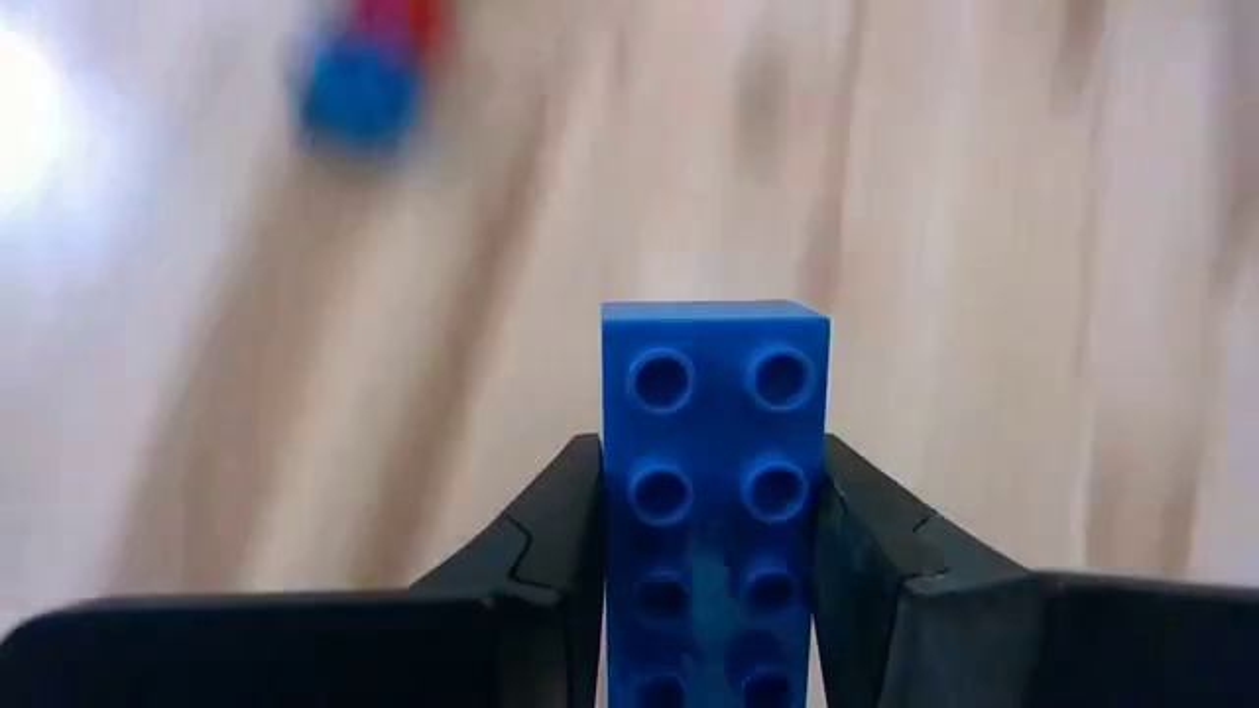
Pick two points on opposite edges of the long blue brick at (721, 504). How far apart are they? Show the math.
Physical size ≈ 2.8 cm
Edge pixels: (608, 504), (811, 504)
Size in the image = 811 − 608 = 203 px
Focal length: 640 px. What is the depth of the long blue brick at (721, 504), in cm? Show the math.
Distance = focal length × physical size / size in the image = 640 × 2.8 / 203 = 8.8 cm
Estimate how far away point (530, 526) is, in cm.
7.2
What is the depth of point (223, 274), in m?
0.20
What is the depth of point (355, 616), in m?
0.03
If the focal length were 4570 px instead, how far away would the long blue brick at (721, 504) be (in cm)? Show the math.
Distance = focal length × physical size / size in the image = 4570 × 2.8 / 203 = 63.0 cm
